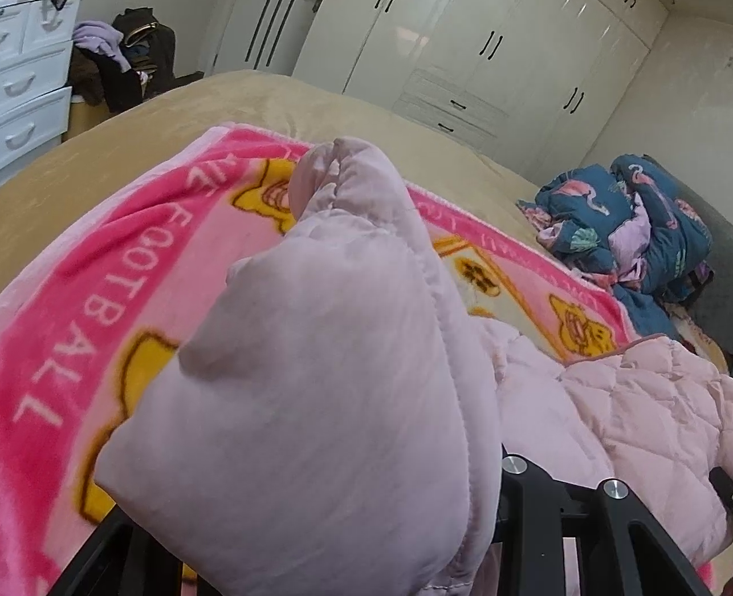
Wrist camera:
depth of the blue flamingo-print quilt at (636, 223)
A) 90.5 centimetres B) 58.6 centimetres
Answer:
A
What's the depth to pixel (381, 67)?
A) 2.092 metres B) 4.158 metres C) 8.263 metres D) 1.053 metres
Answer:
A
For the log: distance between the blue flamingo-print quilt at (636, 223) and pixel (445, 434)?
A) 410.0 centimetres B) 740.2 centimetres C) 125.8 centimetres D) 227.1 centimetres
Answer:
C
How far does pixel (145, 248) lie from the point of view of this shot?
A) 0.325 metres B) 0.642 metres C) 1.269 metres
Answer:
A
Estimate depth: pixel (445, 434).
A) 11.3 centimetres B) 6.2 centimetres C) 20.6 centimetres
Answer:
B
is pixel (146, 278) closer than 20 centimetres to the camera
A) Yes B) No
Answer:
B
